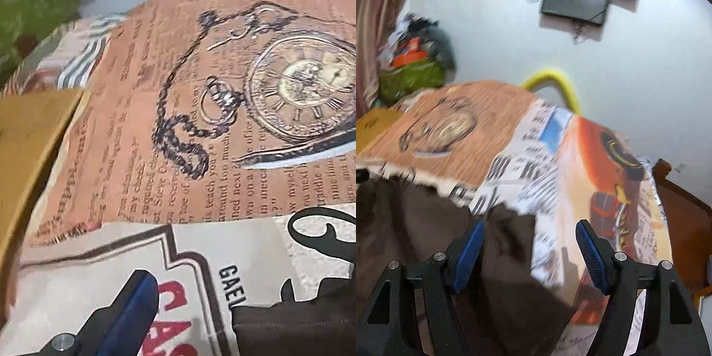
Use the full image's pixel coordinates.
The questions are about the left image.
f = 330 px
Operator: Is the printed bedspread at (x=325, y=163) in excess of 10 cm from the lens?
Robot: Yes.
Operator: What's the length of the vector from the pocket-watch dial at (x=312, y=80) to the printed bedspread at (x=325, y=163) (centimetres)? Leave out the unit.
Robot: 9.4
Operator: What's the distance to the pocket-watch dial at (x=312, y=80) from the camera position (centimetres)? Leave out the unit.
Robot: 28.2
Operator: What is the depth value of the spot at (x=62, y=156) (centimetres)? Leave out the unit.
Robot: 35.9
Operator: what's the real distance the spot at (x=144, y=301) to the spot at (x=62, y=156)
Answer in centimetres. Leave out the unit.
Robot: 28.9
Operator: Which is nearest the camera out of the spot at (x=20, y=161) and the spot at (x=63, y=90)?
Robot: spot at (x=20, y=161)
Operator: Along the viewing direction, how far away is the spot at (x=144, y=301) (centimetres)? Leave out the unit.
Robot: 10.4
